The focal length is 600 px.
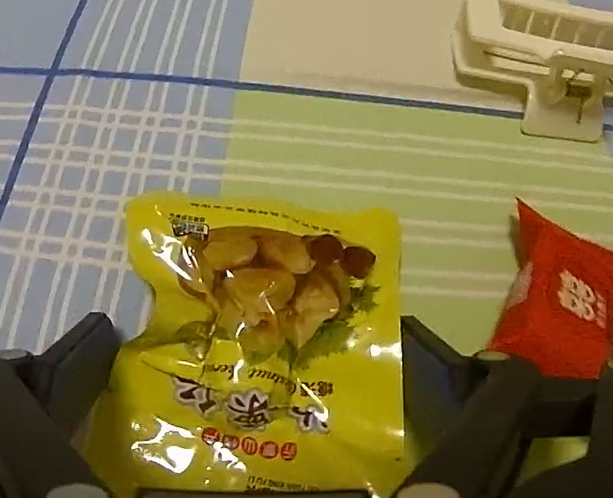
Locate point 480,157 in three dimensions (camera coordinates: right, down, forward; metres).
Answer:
(0.061, -0.031, 0.202)

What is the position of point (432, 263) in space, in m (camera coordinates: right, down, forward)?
(0.039, 0.005, 0.182)

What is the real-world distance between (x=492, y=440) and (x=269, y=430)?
7.0 cm

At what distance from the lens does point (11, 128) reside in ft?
0.63

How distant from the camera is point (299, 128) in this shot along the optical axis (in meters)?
0.20

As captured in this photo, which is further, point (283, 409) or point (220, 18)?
point (220, 18)

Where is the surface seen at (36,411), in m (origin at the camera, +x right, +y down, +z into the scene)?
(-0.039, 0.025, 0.079)

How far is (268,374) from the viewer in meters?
0.14

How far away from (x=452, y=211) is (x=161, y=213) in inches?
3.62

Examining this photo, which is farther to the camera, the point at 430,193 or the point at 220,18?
the point at 220,18

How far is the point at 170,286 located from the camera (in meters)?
0.15

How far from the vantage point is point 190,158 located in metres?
0.19

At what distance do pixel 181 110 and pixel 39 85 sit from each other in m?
0.06

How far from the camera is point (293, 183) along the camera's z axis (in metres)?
0.19

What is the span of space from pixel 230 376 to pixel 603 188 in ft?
0.49

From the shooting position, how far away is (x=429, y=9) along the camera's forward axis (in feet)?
0.77

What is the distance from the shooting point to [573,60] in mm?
190

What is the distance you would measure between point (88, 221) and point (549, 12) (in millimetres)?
179

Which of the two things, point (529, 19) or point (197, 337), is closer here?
point (197, 337)

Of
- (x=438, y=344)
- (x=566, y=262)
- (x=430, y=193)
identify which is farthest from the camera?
(x=430, y=193)

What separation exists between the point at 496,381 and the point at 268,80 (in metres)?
0.15

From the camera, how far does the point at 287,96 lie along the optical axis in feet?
0.68

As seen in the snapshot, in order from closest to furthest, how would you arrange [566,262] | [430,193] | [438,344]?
[438,344] < [566,262] < [430,193]
